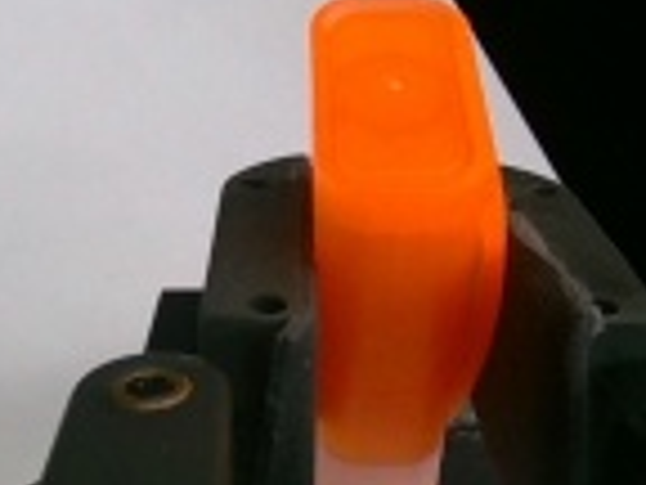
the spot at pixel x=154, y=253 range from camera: 33.0cm
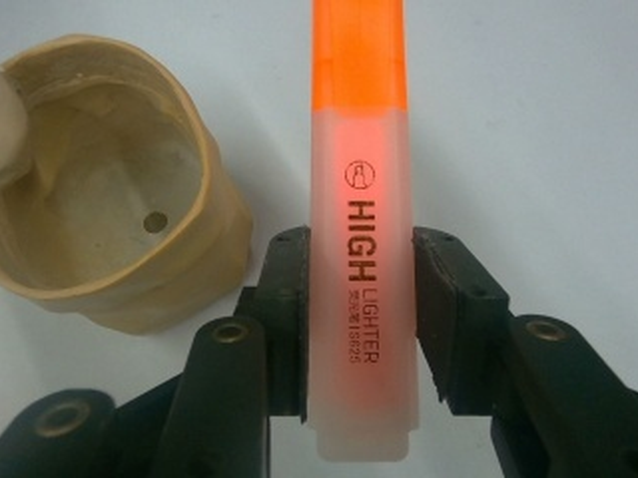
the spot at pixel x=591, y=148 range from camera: 19.9cm
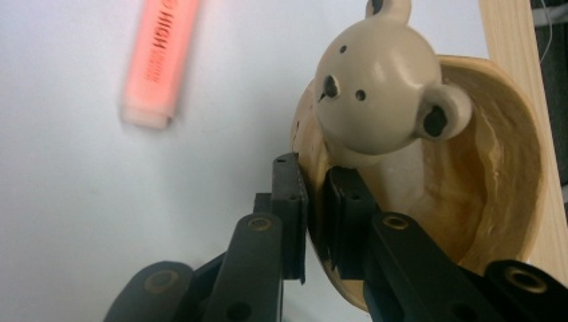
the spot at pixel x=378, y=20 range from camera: 7.0cm
